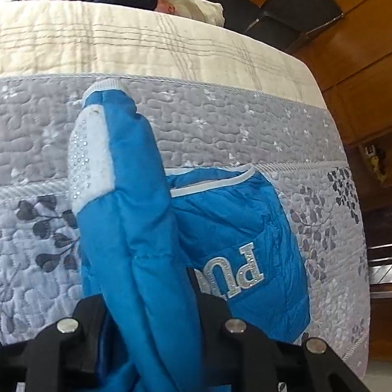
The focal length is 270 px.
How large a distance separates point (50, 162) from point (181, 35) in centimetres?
35.1

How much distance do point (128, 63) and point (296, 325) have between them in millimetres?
471

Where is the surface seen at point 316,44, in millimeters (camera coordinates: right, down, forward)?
(809, -967, 1420)

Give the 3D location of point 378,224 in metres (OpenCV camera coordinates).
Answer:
(1.692, 0.220, 2.055)

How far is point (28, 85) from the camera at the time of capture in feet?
0.919

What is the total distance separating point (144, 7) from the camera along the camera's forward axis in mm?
463

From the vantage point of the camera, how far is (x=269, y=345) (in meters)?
0.071

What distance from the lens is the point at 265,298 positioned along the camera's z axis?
33.2 centimetres

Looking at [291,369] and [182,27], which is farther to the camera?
[182,27]

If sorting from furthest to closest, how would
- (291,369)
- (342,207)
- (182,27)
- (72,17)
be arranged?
(342,207) > (182,27) > (72,17) > (291,369)

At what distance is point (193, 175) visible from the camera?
0.359 m

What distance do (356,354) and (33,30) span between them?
3.451 feet

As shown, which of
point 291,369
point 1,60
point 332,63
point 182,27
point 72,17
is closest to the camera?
point 291,369

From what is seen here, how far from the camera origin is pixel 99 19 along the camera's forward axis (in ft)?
1.190

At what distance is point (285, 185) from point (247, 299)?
0.257 m

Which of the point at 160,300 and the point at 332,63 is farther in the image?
the point at 332,63

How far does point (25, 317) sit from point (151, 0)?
0.612 metres

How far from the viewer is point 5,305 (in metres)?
0.214

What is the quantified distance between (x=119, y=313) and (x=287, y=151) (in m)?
0.508

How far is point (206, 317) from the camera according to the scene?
0.090 meters

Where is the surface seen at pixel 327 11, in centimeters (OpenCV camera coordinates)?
(86.1, -112.2, 123.0)

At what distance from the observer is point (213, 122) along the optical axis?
43.1 cm

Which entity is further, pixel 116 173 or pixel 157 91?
pixel 157 91
